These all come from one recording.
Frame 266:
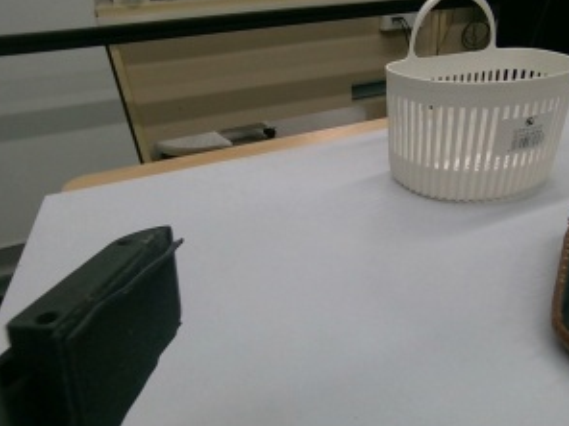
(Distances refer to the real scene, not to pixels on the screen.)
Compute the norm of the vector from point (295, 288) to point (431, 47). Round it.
167 cm

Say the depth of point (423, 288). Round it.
25 cm

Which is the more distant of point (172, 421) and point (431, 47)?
Point (431, 47)

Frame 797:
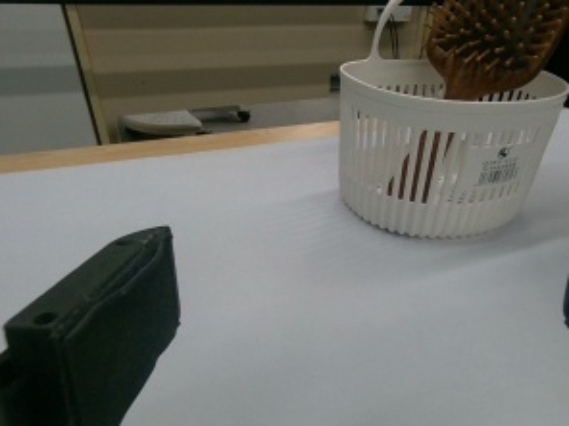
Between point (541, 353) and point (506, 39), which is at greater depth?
Point (506, 39)

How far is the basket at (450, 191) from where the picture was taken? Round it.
26 cm

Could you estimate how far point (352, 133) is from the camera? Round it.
28 cm

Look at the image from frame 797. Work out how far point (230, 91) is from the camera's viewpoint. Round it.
145 cm

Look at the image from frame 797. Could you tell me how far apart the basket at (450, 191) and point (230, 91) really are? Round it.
129 cm

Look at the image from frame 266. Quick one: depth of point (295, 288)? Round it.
27 cm

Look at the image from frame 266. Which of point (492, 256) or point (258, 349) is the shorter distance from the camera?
Point (258, 349)

